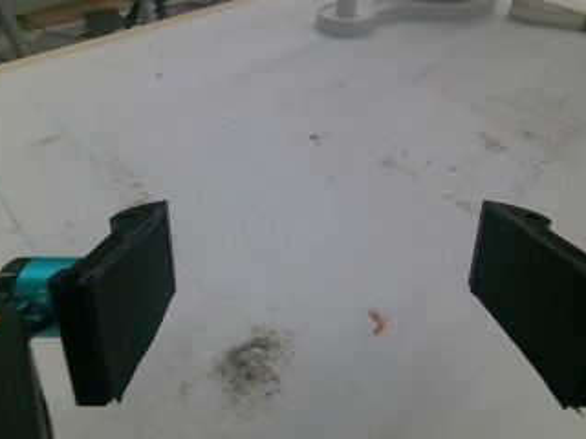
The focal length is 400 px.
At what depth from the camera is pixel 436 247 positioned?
19.6 centimetres

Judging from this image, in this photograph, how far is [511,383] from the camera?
0.486 feet

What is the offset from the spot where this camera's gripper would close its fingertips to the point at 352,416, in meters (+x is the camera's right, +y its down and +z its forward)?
(0.013, 0.062, 0.025)

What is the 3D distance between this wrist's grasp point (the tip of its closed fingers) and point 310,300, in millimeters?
66

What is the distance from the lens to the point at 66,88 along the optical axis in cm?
31.3

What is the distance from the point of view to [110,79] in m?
0.326

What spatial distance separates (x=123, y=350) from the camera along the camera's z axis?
0.078 meters

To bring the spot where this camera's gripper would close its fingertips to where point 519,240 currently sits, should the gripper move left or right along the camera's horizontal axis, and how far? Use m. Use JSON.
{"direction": "right", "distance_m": 0.041}

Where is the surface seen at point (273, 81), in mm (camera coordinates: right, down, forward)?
(-16, -113, 324)

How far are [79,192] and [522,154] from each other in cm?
27.1

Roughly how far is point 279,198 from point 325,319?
7.9cm

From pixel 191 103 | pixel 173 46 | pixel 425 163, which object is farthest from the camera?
pixel 173 46

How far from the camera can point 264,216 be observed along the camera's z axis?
0.692 feet

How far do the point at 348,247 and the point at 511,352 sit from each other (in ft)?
0.264

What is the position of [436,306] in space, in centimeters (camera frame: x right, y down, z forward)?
(6.2, 3.7, 17.2)

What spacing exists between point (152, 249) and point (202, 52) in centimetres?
32.1

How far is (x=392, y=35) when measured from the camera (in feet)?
1.301

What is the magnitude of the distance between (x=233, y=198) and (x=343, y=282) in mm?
80

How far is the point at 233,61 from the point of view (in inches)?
13.89

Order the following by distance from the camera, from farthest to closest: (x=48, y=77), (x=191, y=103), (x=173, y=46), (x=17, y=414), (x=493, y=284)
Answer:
(x=173, y=46) > (x=48, y=77) > (x=191, y=103) > (x=493, y=284) > (x=17, y=414)

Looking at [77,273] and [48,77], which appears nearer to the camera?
[77,273]

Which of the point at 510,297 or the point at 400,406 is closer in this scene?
the point at 510,297

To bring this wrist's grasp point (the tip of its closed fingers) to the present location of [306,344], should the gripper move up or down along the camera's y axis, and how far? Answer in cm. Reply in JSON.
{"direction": "down", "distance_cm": 4.2}

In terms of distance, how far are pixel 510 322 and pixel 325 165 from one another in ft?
0.544

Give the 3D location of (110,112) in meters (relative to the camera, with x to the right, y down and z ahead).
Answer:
(-0.133, -0.078, 0.287)

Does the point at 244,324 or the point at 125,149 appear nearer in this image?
the point at 244,324

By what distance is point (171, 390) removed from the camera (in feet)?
0.473
